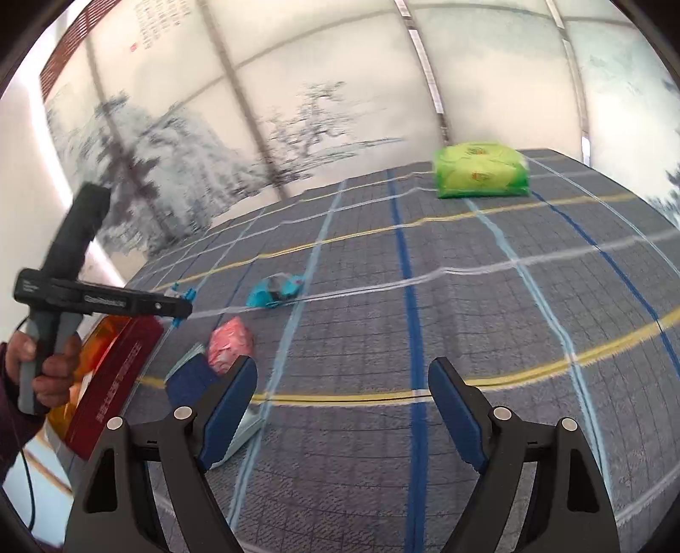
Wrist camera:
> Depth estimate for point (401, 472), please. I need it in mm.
106 millimetres from the camera.
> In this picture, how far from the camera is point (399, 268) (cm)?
Depth: 24.0 centimetres.
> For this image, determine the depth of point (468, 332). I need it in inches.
6.3 inches or so.
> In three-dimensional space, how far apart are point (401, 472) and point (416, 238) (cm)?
22.7 centimetres or so.
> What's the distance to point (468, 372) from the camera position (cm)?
Roughly 13.7 centimetres from the viewpoint.
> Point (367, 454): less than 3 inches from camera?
No.
